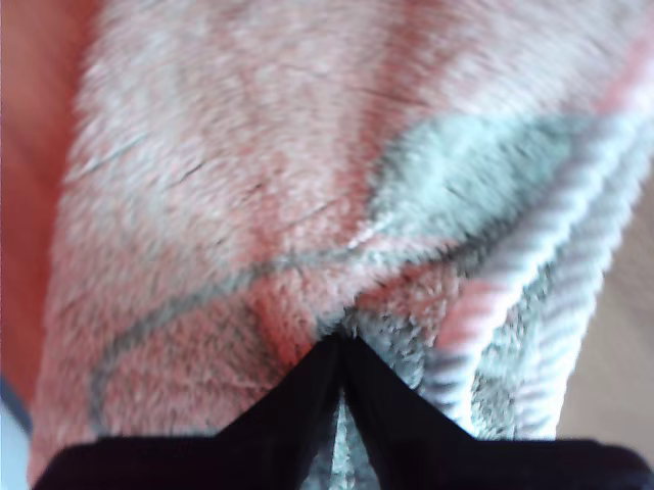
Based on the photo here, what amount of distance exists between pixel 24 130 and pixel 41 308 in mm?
53

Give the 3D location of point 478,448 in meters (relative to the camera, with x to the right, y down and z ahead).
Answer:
(0.017, 0.024, 0.055)

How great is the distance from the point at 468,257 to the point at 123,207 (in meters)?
0.093

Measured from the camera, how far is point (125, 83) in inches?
4.75

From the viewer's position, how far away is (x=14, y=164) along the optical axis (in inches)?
5.23

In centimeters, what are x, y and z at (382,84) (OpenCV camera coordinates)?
(1.2, -4.0, 11.3)

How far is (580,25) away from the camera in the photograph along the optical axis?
10.7 centimetres

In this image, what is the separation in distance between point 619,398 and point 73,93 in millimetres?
166

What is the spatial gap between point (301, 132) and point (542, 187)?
0.200ft

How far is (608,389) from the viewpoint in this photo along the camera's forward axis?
122 mm

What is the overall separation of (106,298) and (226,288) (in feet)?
0.117

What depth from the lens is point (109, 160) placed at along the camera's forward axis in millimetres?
124

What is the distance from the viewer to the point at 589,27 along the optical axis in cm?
10.7

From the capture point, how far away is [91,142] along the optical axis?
0.410ft

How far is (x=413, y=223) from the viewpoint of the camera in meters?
0.116

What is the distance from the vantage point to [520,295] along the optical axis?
0.384 feet

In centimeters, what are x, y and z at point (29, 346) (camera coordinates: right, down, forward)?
(-9.5, 3.1, 14.5)

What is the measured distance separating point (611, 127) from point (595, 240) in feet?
0.090
